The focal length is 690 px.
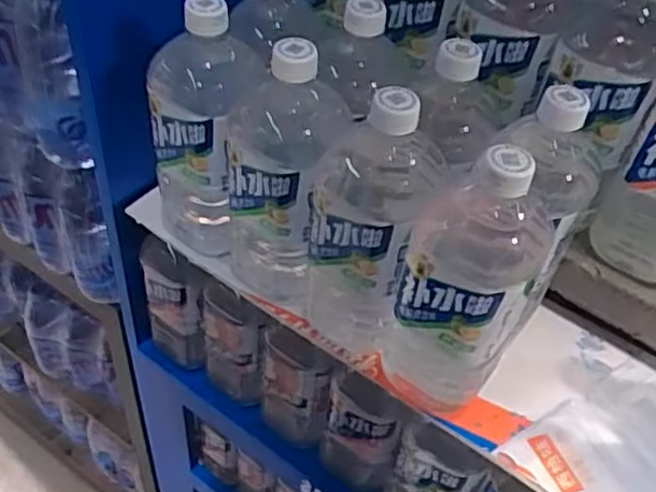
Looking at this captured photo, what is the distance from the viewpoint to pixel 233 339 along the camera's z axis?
69.4 centimetres

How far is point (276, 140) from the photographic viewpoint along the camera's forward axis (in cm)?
51.2

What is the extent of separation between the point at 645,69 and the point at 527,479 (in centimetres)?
30.9

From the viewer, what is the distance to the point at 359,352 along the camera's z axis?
566mm

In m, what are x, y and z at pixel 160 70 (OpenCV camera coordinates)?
(-0.128, -0.135, 0.532)

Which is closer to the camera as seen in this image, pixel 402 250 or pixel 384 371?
pixel 402 250

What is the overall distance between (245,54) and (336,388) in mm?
304

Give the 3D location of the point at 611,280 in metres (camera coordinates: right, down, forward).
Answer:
(0.230, 0.028, 0.563)

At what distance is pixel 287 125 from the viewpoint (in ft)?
1.65

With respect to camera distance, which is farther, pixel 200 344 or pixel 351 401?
pixel 200 344

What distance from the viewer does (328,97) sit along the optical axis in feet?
1.67

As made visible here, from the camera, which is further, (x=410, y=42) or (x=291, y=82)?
(x=410, y=42)

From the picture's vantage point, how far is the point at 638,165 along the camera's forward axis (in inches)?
19.93

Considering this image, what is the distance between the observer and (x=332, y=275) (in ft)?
1.68

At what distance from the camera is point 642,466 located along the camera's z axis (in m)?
0.53

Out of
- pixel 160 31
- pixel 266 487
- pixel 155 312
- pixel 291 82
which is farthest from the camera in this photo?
pixel 266 487

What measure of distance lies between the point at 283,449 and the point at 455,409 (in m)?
0.29

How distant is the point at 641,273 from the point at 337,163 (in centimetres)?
27.4

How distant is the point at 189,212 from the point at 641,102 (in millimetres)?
365

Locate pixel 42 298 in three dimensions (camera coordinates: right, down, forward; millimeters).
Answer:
(-423, 77, 1028)

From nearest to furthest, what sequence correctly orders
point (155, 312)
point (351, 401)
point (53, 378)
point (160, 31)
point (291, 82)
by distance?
point (291, 82) → point (160, 31) → point (351, 401) → point (155, 312) → point (53, 378)

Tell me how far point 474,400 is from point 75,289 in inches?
19.47

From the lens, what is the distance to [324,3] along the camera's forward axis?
59.9 centimetres
